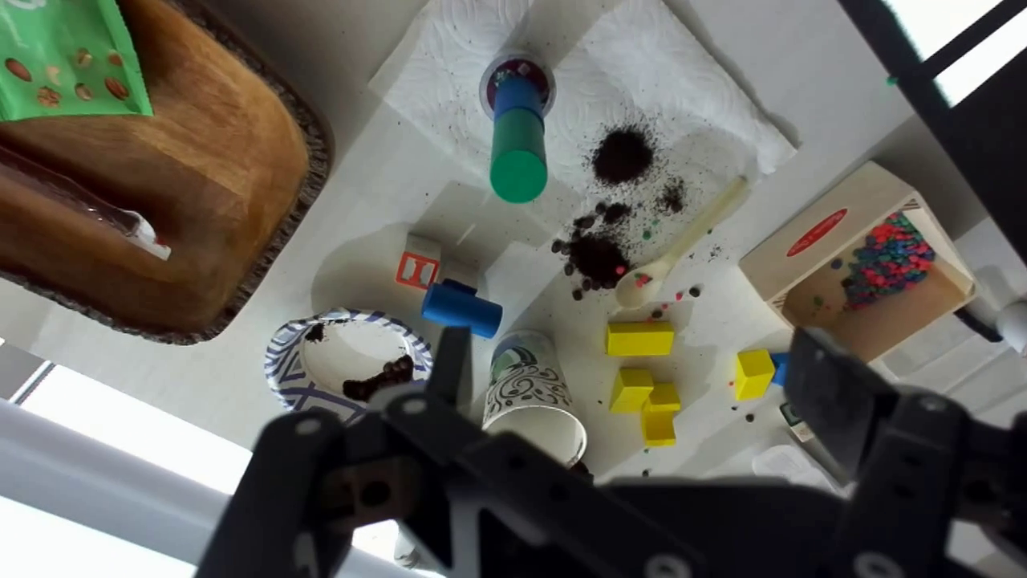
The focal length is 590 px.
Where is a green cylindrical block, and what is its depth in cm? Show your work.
Pixel: (518, 173)
Opposite edges: (492, 155), (545, 155)
Span in the image = 545 - 492 = 53 px
Real span ~ 2.6 cm
Distance from the camera = focal length * real span / span in the image = 590 * 2.6 / 53 = 28.9 cm
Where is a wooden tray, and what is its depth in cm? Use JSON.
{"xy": [215, 165], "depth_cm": 42.7}
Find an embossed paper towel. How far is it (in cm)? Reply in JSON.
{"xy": [636, 73], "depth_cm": 42.1}
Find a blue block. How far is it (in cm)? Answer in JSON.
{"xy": [775, 356], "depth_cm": 57.8}
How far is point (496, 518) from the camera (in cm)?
8.7
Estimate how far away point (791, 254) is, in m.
0.478
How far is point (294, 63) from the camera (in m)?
0.406
